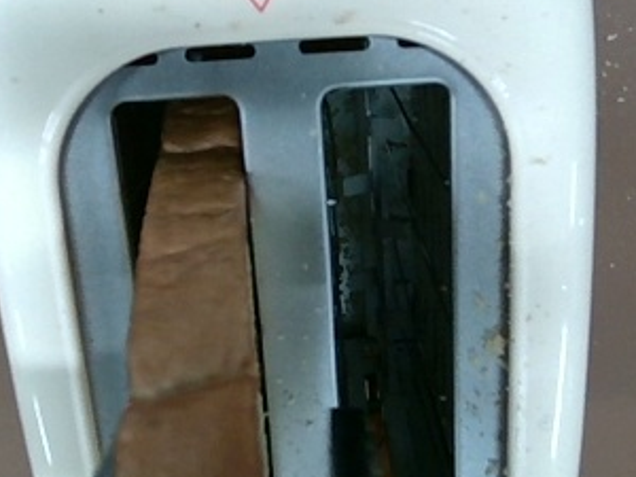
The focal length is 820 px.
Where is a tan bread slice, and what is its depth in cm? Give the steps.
Pixel: (191, 465)
Edge pixels: (129, 378), (260, 370)
Apparent size = sqrt((260 - 129)^2 + (378 - 370)^2) = 131 px
Physical size: about 1.9 cm
Distance = focal length * physical size / apparent size = 820 * 1.9 / 131 = 11.9 cm
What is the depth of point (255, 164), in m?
0.164
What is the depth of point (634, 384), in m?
0.359
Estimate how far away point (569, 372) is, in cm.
17.4
